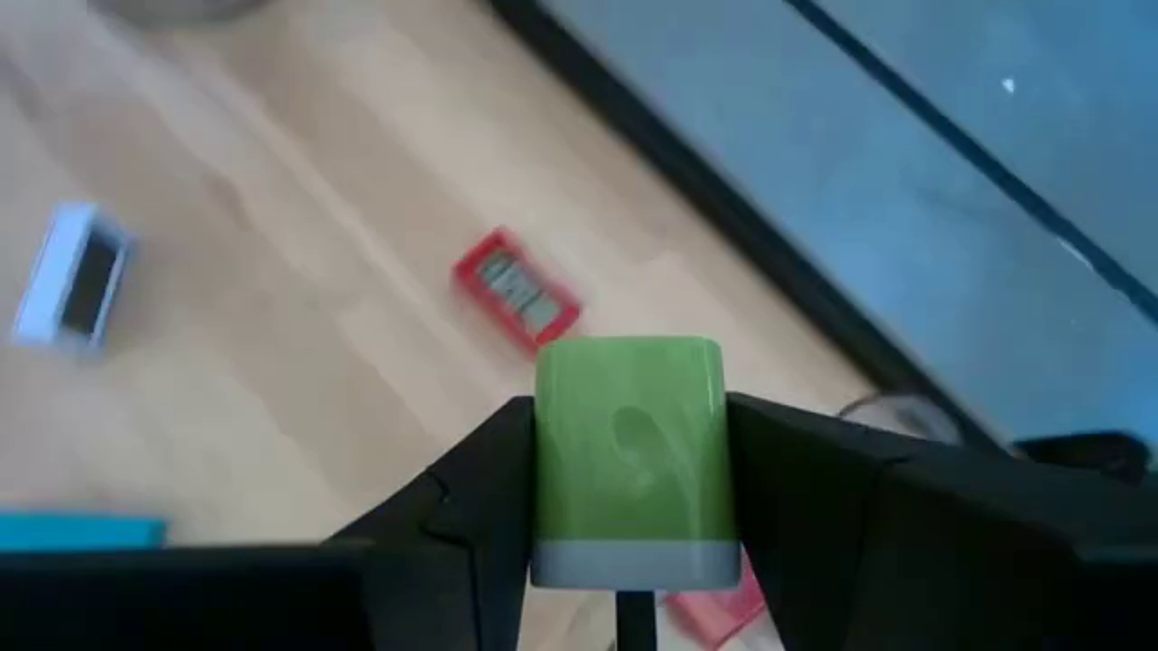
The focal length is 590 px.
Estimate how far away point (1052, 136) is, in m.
1.05
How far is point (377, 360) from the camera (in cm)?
29.0
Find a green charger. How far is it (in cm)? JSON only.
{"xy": [634, 469], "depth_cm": 9.0}
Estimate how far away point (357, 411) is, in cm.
28.2
